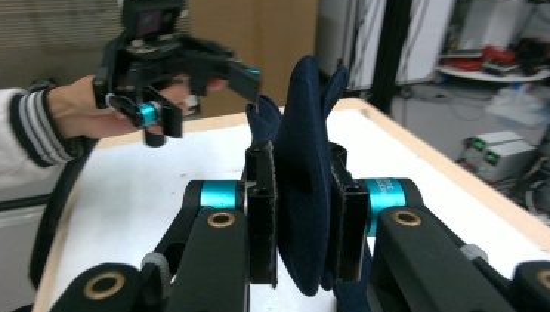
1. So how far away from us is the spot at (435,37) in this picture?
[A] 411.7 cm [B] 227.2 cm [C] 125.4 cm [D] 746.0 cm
B
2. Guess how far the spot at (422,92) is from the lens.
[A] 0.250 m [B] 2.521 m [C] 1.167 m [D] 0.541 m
B
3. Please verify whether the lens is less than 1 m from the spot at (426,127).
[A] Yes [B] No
B
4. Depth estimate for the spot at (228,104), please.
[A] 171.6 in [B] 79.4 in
B
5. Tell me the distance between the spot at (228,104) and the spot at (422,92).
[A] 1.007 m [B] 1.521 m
B
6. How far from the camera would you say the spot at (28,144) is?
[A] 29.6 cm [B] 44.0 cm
A
